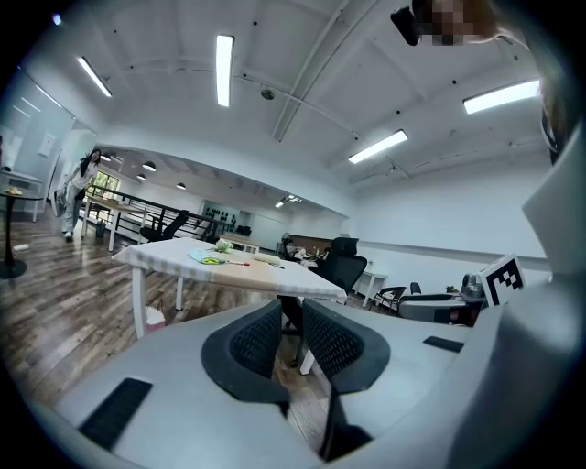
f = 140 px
1. So which is further, the surface at column 370, row 237 or the surface at column 244, row 145? Reply in plain English.
Of the pair the surface at column 370, row 237 and the surface at column 244, row 145, the one farther out is the surface at column 370, row 237.
2. Where along the depth axis is the surface at column 261, row 209, counting from the camera (feet)? Reply in plain English.
The camera depth at the surface at column 261, row 209 is 18.3ft.
3. does the surface at column 366, row 186 sit further than 30ft away from the lens
Nope
4. Is the surface at column 330, row 272 less than 7ft out from the lens?
Yep
